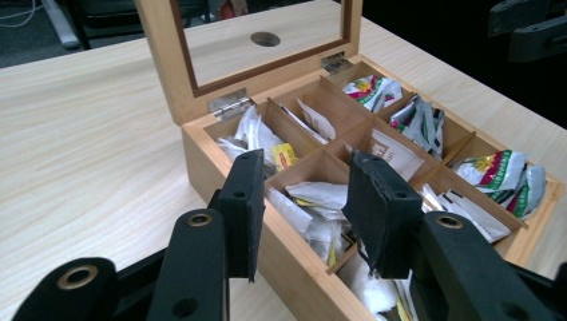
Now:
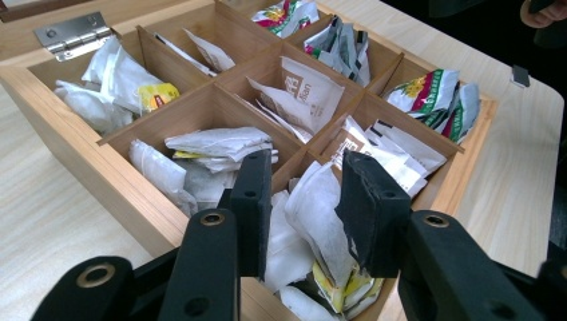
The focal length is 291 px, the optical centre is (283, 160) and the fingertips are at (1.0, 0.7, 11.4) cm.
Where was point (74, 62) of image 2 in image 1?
[228, 124]
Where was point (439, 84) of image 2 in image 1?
[507, 164]
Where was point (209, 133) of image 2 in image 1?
[319, 186]
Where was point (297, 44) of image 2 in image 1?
[385, 119]
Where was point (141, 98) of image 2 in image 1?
[272, 155]
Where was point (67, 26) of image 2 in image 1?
[226, 98]
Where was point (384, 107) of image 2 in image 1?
[456, 180]
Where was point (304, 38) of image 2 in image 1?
[390, 113]
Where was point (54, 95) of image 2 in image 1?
[221, 150]
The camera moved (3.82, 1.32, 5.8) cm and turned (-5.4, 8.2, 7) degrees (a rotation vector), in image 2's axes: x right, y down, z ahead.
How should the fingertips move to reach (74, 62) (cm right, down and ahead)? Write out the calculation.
Match in image 1: (228, 124)
Lens distortion: small
Without the rotation = (228, 124) rotated by (5.4, -8.2, -7) degrees = (176, 104)
Parallax in x = 176 - 74 = 102 px
Pixels from centre = 176 - 283 = -107 px
Depth = (focal length · move right - pixels from centre · move ahead) / parallax = (291 · 3.82 - (-107) · 5.8) / 102 = (1111.62 - (-620.6)) / 102 = 1732.22 / 102 = 17.0 cm
Right of the camera ≈ -12.4 cm
Down from the camera ≈ -5.8 cm
Offset = (right, down, depth) - fingertips = (-12.4, -5.8, 17.0) - (1.0, 0.7, 11.4) = (-13.4, -6.5, 5.6) cm
Between the fingers? no
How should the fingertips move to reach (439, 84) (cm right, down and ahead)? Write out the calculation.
Match in image 1: (507, 164)
Lens distortion: small
Without the rotation = (507, 164) rotated by (5.4, -8.2, -7) degrees = (446, 115)
Parallax in y = 115 - 84 = 31 px
Pixels from centre = 115 - 160 = -45 px
Depth = (focal length · move down - pixels from centre · move ahead) / parallax = (291 · 1.32 - (-45) · 5.8) / 31 = (384.12 - (-261)) / 31 = 645.12 / 31 = 20.8 cm
Right of the camera = (x - centre x) · depth / focal length = (439 - 283) · 20.8 / 291 = 11.2 cm
Down from the camera = (y - centre y) · depth / focal length = (84 - 160) · 20.8 / 291 = -5.4 cm
Offset = (right, down, depth) - fingertips = (11.2, -5.4, 20.8) - (1.0, 0.7, 11.4) = (10.2, -6.1, 9.4) cm
Between the fingers? no
